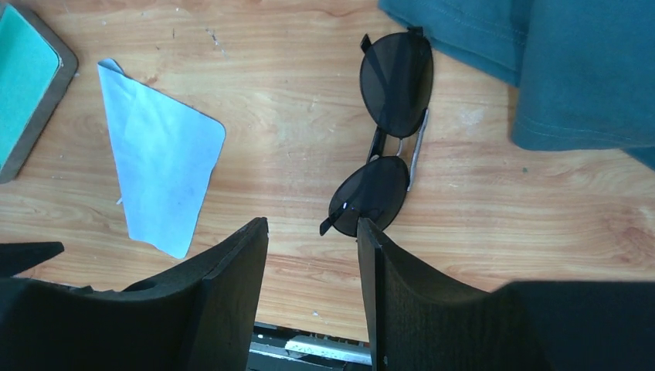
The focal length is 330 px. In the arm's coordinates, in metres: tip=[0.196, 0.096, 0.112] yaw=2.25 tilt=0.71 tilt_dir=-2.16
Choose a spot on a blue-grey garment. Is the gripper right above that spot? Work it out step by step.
Blue-grey garment: at (541, 62)
Going straight down, the gripper lands at: (340, 195)
Error right in the image ≈ 0.104 m
Error up in the image ≈ 0.077 m
Image right, in the arm's axes = (cos(yaw), sin(yaw)) = (cos(2.25), sin(2.25)) = (-0.628, 0.778)
Image up, in the arm's axes = (-sin(yaw), cos(yaw)) = (-0.778, -0.628)
Move = error right * image right + error up * image up = 0.104 * (-0.628, 0.778) + 0.077 * (-0.778, -0.628) = (-0.125, 0.033) m
New position = tip + move = (0.196, 0.096) + (-0.125, 0.033) = (0.071, 0.129) m
Distance to move = sqrt((-0.125)^2 + 0.033^2) = 0.129 m
Lined up (within 0.02 m)? 0.129 >= 0.02, so no
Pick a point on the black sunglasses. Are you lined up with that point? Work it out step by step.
Black sunglasses: at (394, 97)
Going straight down, the gripper lands at: (340, 195)
Error right in the image ≈ 0.031 m
Error up in the image ≈ 0.061 m
Image right, in the arm's axes = (cos(yaw), sin(yaw)) = (cos(2.25), sin(2.25)) = (-0.628, 0.778)
Image up, in the arm's axes = (-sin(yaw), cos(yaw)) = (-0.778, -0.628)
Move = error right * image right + error up * image up = 0.031 * (-0.628, 0.778) + 0.061 * (-0.778, -0.628) = (-0.067, -0.014) m
New position = tip + move = (0.196, 0.096) + (-0.067, -0.014) = (0.129, 0.082) m
Distance to move = sqrt((-0.067)^2 + (-0.014)^2) = 0.068 m
Lined up (within 0.02 m)? 0.068 >= 0.02, so no
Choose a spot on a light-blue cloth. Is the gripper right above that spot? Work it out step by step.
Light-blue cloth: at (162, 170)
Going straight down, the gripper lands at: (340, 195)
Error right in the image ≈ -0.160 m
Error up in the image ≈ 0.004 m
Image right, in the arm's axes = (cos(yaw), sin(yaw)) = (cos(2.25), sin(2.25)) = (-0.628, 0.778)
Image up, in the arm's axes = (-sin(yaw), cos(yaw)) = (-0.778, -0.628)
Move = error right * image right + error up * image up = -0.160 * (-0.628, 0.778) + 0.004 * (-0.778, -0.628) = (0.097, -0.127) m
New position = tip + move = (0.196, 0.096) + (0.097, -0.127) = (0.293, -0.031) m
Distance to move = sqrt(0.097^2 + (-0.127)^2) = 0.160 m
Lined up (within 0.02 m)? 0.160 >= 0.02, so no
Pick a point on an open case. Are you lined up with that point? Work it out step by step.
Open case: at (23, 85)
Going straight down, the gripper lands at: (340, 195)
Error right in the image ≈ -0.296 m
Error up in the image ≈ 0.076 m
Image right, in the arm's axes = (cos(yaw), sin(yaw)) = (cos(2.25), sin(2.25)) = (-0.628, 0.778)
Image up, in the arm's axes = (-sin(yaw), cos(yaw)) = (-0.778, -0.628)
Move = error right * image right + error up * image up = -0.296 * (-0.628, 0.778) + 0.076 * (-0.778, -0.628) = (0.127, -0.278) m
New position = tip + move = (0.196, 0.096) + (0.127, -0.278) = (0.323, -0.182) m
Distance to move = sqrt(0.127^2 + (-0.278)^2) = 0.306 m
Lined up (within 0.02 m)? 0.306 >= 0.02, so no
